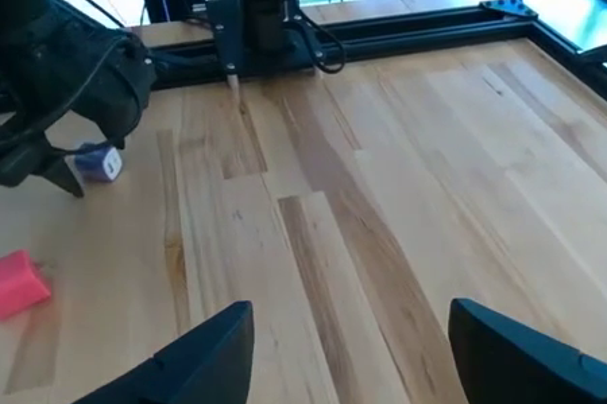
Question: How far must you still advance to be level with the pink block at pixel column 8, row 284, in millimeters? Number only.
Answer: 185

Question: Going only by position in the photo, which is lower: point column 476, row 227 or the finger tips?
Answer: the finger tips

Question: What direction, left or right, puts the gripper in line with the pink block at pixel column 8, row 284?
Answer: left

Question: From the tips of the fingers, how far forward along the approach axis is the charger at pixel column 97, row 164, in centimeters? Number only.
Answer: 31.1

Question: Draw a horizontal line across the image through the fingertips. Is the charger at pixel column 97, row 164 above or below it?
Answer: above

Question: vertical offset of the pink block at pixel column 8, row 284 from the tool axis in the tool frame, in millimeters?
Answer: down: 84

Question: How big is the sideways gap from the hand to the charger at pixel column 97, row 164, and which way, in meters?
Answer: left: 0.220

